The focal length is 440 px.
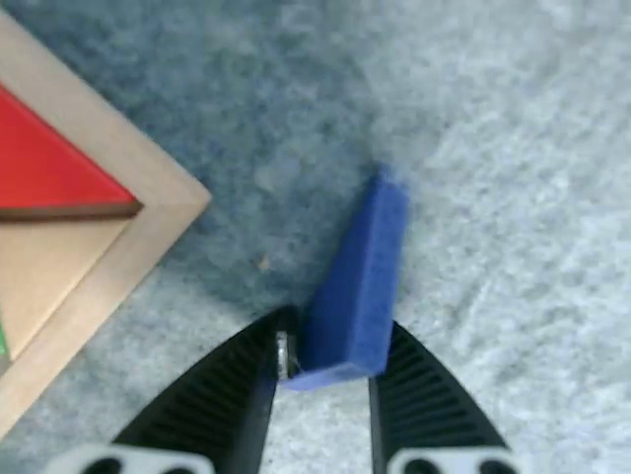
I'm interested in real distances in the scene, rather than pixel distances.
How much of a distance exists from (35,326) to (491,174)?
0.379 feet

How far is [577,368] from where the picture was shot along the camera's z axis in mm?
123

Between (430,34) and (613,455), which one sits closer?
(430,34)

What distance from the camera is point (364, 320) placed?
0.317ft

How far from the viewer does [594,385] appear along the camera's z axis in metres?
0.12

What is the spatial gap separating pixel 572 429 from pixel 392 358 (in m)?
0.07

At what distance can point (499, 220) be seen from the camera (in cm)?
11.0

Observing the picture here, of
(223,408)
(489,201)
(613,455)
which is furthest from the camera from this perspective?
(613,455)

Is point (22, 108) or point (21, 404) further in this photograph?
point (21, 404)

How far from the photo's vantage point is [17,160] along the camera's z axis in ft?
0.31

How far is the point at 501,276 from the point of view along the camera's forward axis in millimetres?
115

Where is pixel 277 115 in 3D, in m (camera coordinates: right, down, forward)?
(-0.011, -0.028, 0.102)

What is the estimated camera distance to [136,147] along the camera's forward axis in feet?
0.31

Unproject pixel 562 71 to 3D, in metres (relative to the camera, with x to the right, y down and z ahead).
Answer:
(0.053, -0.037, 0.100)

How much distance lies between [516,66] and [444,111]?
18 millimetres

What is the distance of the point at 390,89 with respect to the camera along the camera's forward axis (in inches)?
3.96

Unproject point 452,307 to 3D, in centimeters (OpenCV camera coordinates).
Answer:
(3.3, 1.8, 11.7)

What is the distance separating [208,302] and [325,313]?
0.03 meters

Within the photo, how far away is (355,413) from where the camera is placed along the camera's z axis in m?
0.13

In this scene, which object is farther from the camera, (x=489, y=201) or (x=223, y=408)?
(x=489, y=201)

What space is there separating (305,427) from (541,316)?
0.07m

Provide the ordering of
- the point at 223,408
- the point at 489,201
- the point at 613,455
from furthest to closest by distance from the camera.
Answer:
1. the point at 613,455
2. the point at 489,201
3. the point at 223,408
